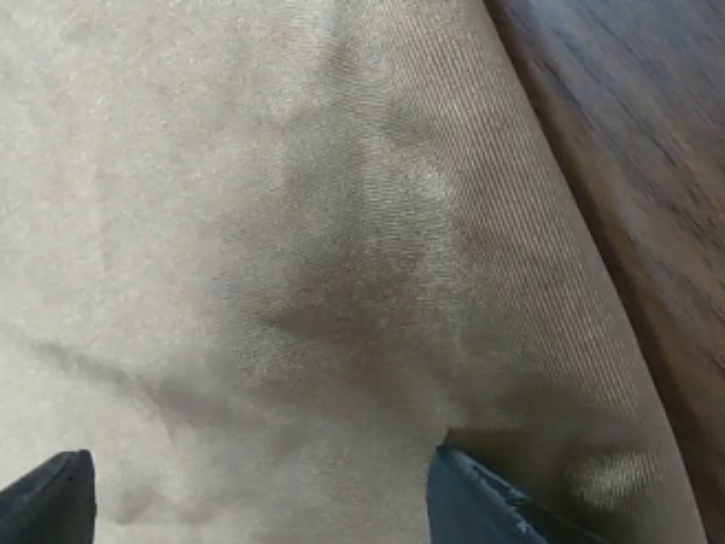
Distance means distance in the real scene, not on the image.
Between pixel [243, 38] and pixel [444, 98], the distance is 4 centimeters.
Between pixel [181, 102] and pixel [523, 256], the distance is 6 centimeters.
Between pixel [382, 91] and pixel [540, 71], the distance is 2 centimeters.
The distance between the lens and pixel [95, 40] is 16 centimeters.
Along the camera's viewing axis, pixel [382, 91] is 13 centimeters out.
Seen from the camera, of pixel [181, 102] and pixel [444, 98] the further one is pixel [181, 102].
